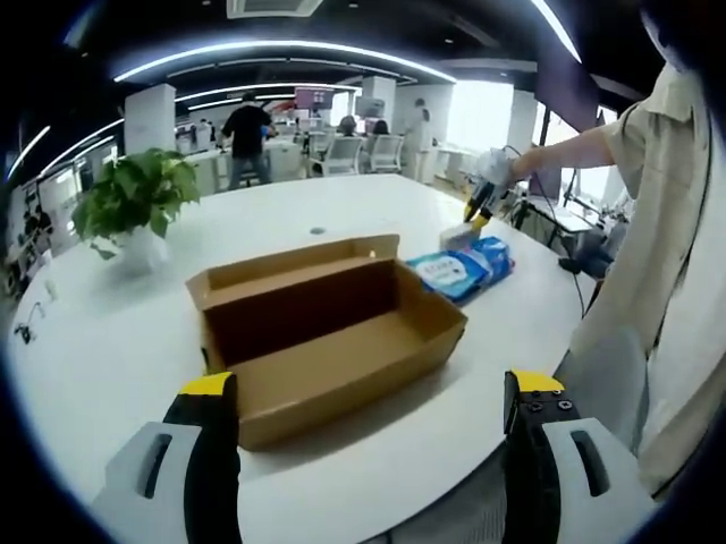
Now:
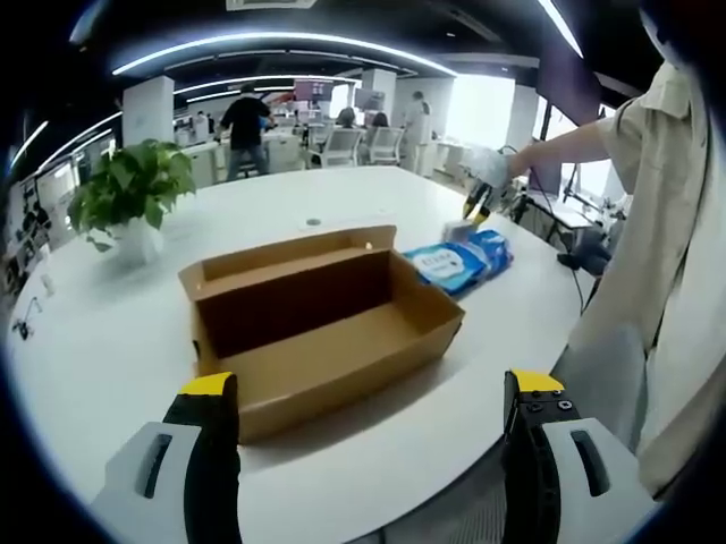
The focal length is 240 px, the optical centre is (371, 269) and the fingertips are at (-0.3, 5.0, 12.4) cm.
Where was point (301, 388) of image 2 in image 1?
[309, 394]
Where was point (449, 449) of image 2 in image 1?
[452, 453]
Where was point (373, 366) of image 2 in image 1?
[379, 373]
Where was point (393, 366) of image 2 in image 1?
[398, 373]
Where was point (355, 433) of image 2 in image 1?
[360, 439]
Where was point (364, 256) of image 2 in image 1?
[368, 265]
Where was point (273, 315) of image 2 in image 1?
[280, 323]
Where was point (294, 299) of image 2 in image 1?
[300, 308]
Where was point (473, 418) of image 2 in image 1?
[476, 423]
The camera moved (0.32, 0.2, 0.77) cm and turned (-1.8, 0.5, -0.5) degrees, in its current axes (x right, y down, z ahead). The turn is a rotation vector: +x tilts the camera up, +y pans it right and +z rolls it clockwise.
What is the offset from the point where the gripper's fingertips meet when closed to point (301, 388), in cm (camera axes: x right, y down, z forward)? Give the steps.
Match in image 1: (309, 394)
Lens distortion: too large to triangulate
Estimated depth ≈ 25.2 cm
Right of the camera ≈ -8.4 cm
Down from the camera ≈ 14.1 cm
Offset = (right, down, depth) − fingertips = (-8.4, 14.1, 25.2) − (-0.3, 5.0, 12.4) = (-8.1, 9.1, 12.8) cm
Between the fingers? no
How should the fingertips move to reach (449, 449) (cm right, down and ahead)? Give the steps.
Match in image 1: (452, 453)
Lens distortion: too large to triangulate
Estimated depth ≈ 20.4 cm
Right of the camera ≈ 8.8 cm
Down from the camera ≈ 20.3 cm
Offset = (right, down, depth) − fingertips = (8.8, 20.3, 20.4) − (-0.3, 5.0, 12.4) = (9.1, 15.3, 8.0) cm
Between the fingers? no
